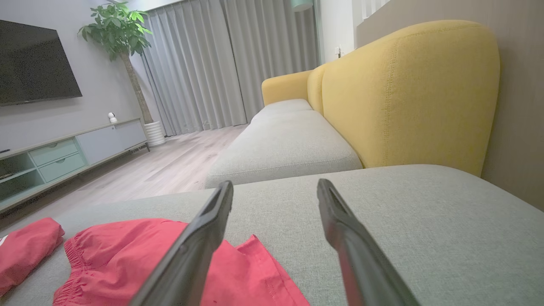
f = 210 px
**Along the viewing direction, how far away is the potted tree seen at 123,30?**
Estimated at 275.6 centimetres.

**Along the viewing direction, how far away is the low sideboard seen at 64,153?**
Estimated at 189.9 centimetres.

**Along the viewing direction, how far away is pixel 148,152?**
Estimated at 307.0 centimetres.

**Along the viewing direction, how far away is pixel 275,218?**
Estimated at 34.4 centimetres.

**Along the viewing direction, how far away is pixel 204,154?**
Estimated at 232.6 centimetres.

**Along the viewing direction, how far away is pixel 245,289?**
Estimated at 22.3 centimetres.

